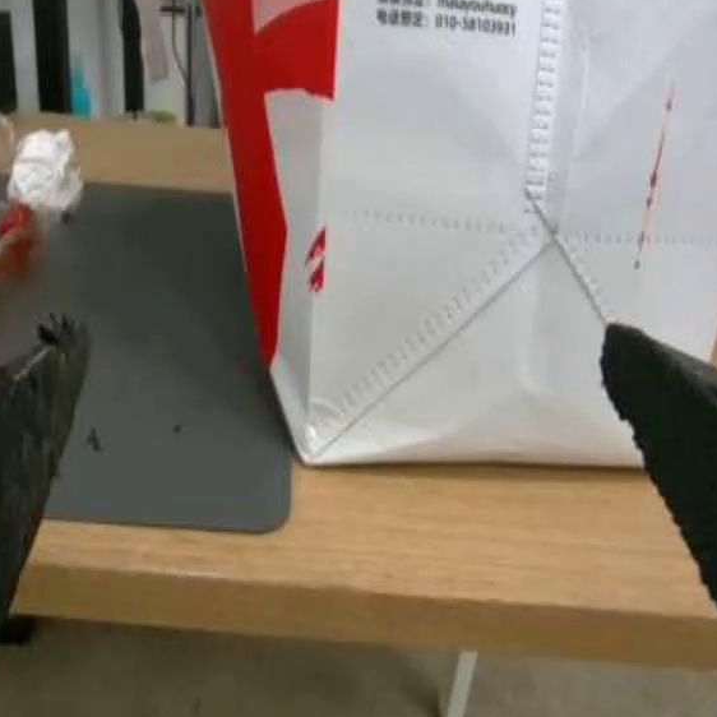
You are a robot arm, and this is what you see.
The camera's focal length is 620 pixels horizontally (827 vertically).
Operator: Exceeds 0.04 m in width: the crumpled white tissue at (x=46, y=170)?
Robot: yes
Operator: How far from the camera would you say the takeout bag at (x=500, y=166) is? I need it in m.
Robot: approximately 0.269 m
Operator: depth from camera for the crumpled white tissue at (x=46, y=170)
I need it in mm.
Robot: approximately 533 mm
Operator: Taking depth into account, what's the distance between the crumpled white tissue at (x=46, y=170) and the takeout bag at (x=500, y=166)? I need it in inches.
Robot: approximately 16.0 in
